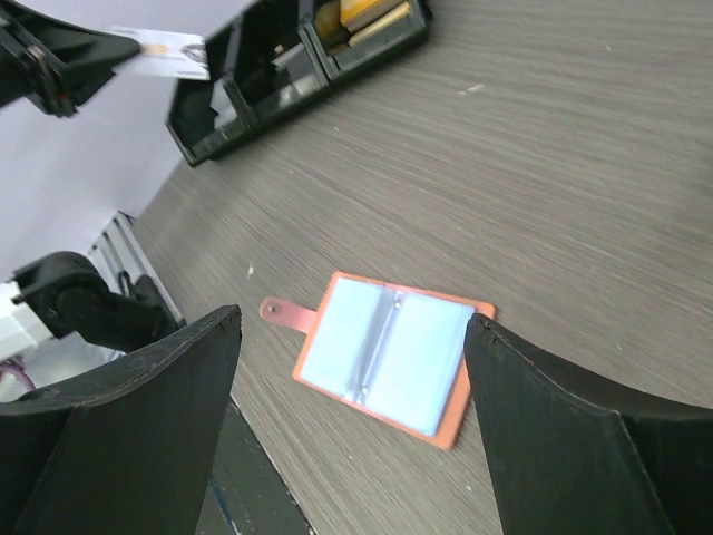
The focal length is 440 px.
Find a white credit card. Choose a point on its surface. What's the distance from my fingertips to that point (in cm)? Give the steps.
Where the fingertips would meet: at (350, 319), depth ≈ 14.9 cm
White credit card: at (172, 55), depth ≈ 42.8 cm
Ahead = object depth − fingertip depth = 42.8 − 14.9 = 27.9 cm
Right of the fingertips ≈ -18.1 cm
Down from the fingertips ≈ -22.8 cm
Distance = √(ahead² + right² + down²) = √(27.9² + (-18.1)² + (-22.8)²) = 40.3 cm
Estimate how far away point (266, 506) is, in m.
0.351
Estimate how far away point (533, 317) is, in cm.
29.3
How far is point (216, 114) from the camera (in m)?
0.656
